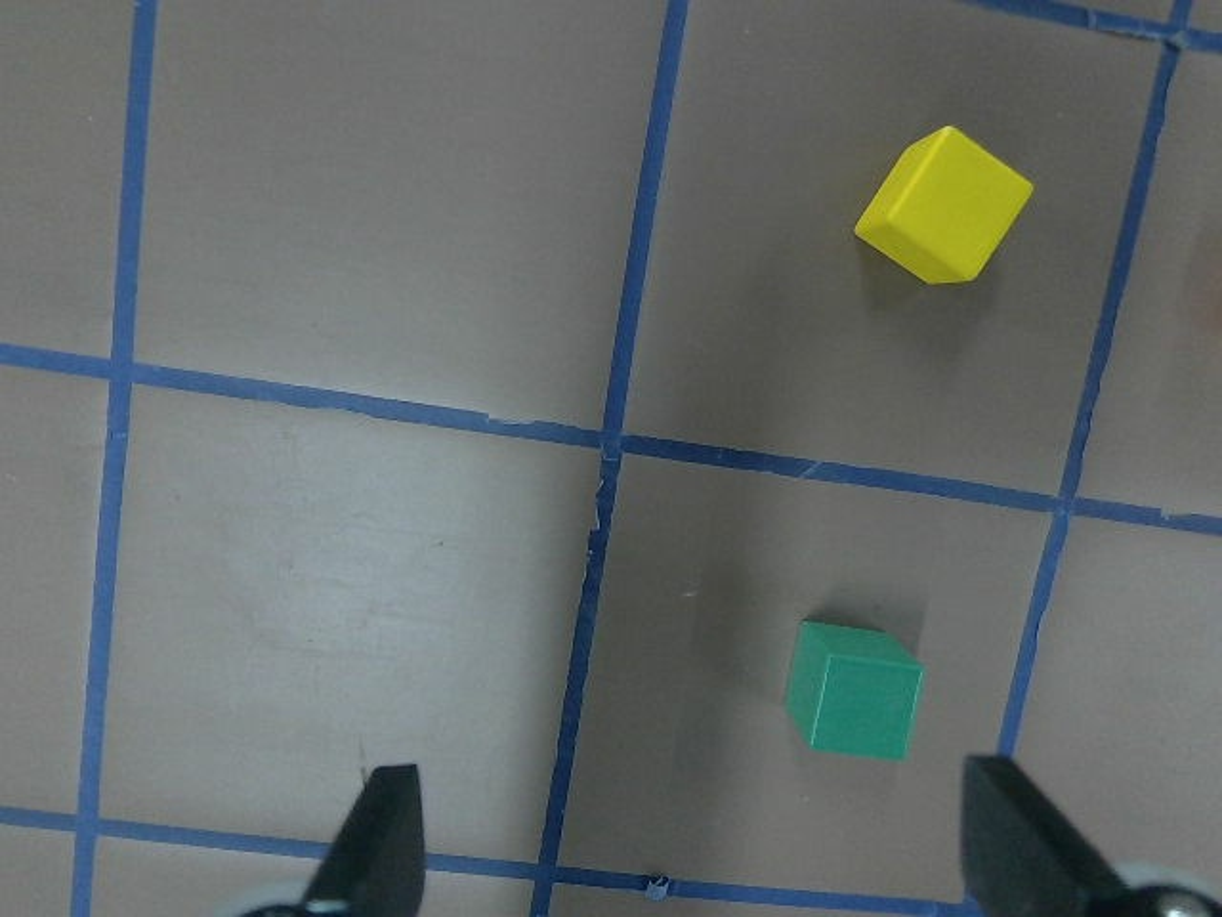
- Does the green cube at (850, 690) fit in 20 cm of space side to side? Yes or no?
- yes
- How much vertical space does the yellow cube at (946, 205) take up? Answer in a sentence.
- It's 5.0 cm tall.
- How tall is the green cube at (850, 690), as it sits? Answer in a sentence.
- It stands 4.9 cm high.
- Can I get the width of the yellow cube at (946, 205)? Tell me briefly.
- 6.3 cm, roughly.
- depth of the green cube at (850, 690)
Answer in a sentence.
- I'd say 42.4 cm.
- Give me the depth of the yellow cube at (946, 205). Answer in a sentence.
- I'd estimate 39.0 cm.
